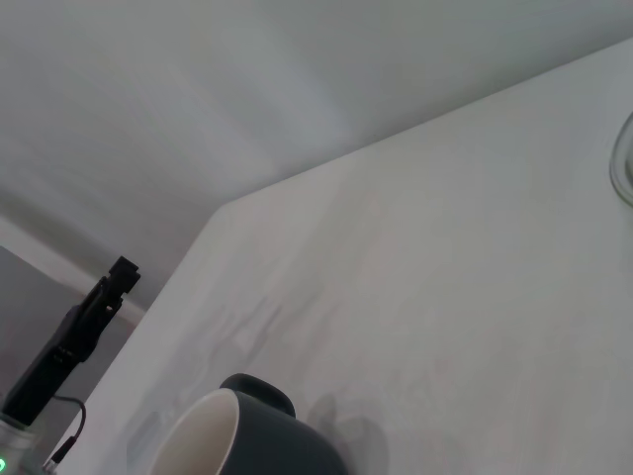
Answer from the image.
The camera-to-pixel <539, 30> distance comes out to 0.467 meters.
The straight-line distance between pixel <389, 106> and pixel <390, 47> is 0.074 meters.
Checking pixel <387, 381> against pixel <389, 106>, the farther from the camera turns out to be pixel <389, 106>.
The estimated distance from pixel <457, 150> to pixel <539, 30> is 0.109 meters.
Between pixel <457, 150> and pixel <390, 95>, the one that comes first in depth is pixel <457, 150>.
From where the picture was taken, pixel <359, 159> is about 0.635 meters away.
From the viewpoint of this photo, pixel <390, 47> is 0.537 meters away.
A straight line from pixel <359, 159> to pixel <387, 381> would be 0.319 meters long.
